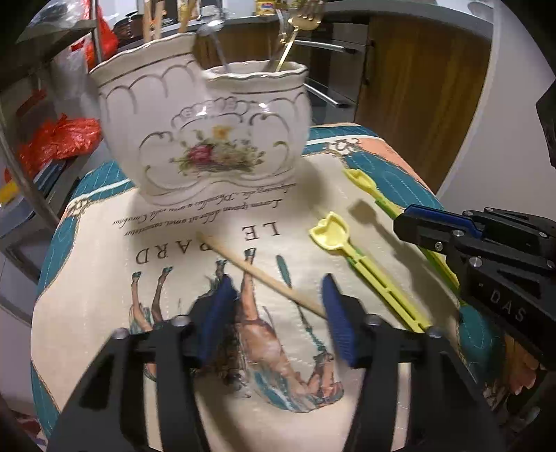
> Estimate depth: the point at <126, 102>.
9.0 cm
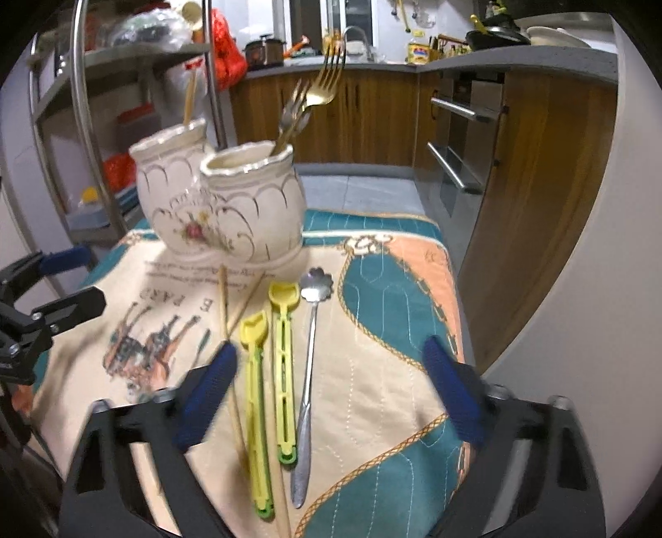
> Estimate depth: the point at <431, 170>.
107.8 cm
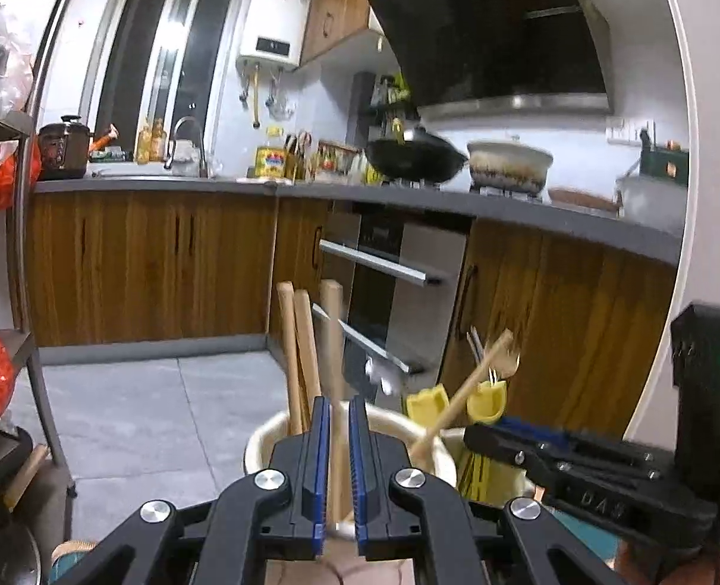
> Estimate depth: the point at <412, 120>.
159.3 cm
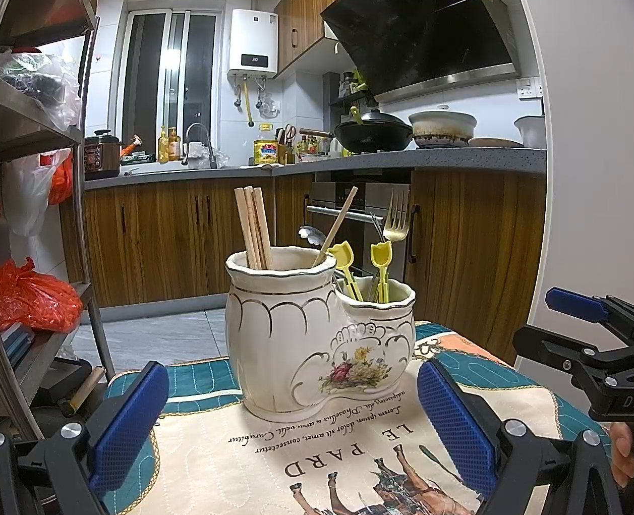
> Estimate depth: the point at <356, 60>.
143.2 cm
